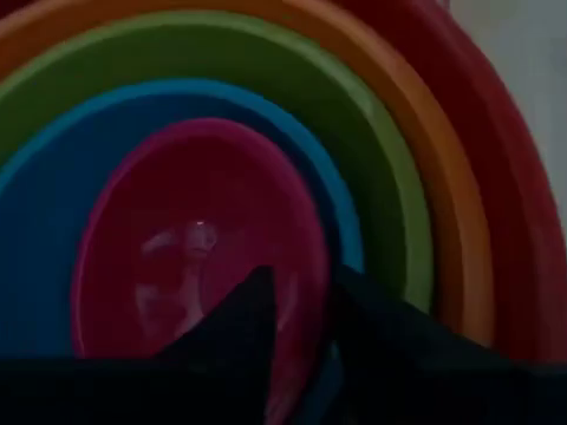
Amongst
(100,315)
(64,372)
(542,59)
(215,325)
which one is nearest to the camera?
(64,372)

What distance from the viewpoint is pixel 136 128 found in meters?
0.14

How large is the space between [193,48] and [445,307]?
0.13 metres

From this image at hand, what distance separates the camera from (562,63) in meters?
0.23

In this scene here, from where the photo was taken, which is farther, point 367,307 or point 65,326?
point 65,326

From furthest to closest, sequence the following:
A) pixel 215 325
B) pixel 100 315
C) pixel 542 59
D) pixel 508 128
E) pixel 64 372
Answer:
pixel 542 59, pixel 100 315, pixel 508 128, pixel 215 325, pixel 64 372

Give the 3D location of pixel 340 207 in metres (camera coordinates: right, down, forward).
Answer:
(0.018, -0.002, 0.123)

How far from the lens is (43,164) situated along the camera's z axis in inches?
5.46

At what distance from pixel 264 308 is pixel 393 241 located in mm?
59

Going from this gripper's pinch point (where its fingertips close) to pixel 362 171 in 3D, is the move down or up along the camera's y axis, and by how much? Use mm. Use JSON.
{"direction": "up", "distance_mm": 33}

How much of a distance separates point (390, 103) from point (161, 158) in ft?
0.27

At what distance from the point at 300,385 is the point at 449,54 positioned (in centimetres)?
10.6

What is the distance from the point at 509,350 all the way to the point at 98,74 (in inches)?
6.60

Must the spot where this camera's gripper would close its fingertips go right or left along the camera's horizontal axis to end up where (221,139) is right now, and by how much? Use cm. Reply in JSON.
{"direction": "left", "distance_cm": 2.6}

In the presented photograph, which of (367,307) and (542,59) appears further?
(542,59)

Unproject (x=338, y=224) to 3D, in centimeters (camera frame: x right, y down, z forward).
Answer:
(1.7, 0.4, 12.1)

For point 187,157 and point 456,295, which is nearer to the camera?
point 456,295

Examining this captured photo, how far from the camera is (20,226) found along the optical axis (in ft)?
0.45

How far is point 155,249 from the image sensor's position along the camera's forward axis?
0.473 feet

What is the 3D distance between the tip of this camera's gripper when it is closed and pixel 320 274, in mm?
7

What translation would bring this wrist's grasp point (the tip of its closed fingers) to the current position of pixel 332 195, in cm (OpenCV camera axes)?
(1.1, -2.4, 1.4)

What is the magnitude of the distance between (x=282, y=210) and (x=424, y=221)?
44mm

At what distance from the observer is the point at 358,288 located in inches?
3.49

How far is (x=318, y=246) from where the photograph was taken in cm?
11.7

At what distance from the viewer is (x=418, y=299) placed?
0.11 meters

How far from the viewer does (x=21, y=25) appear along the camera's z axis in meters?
0.15

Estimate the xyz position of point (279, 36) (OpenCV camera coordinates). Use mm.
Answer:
(-2, -67, 145)
